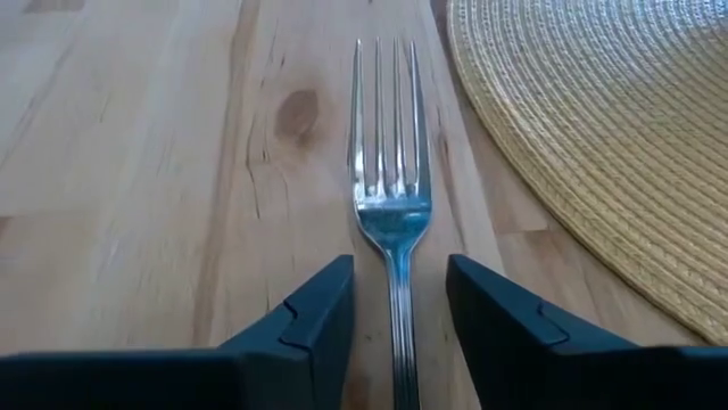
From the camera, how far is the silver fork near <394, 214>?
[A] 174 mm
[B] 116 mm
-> B
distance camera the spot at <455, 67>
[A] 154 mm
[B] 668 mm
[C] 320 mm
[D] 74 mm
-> A
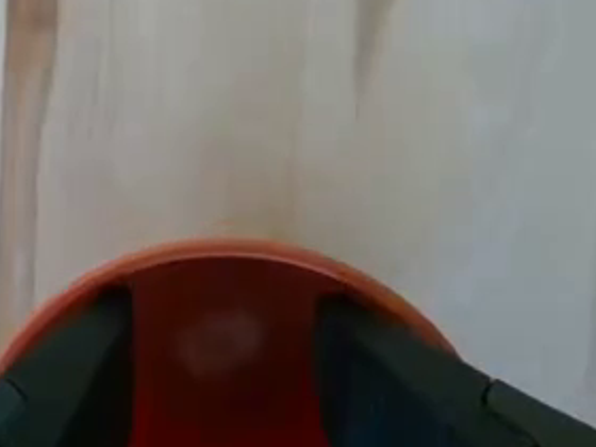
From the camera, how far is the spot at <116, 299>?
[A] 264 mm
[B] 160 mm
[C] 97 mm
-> C
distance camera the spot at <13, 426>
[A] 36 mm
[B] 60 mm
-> B
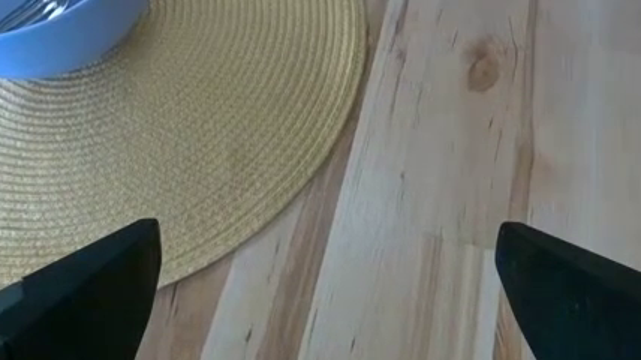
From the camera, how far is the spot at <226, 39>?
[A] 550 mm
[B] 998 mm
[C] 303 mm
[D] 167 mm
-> C
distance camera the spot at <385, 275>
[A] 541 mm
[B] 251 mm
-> B
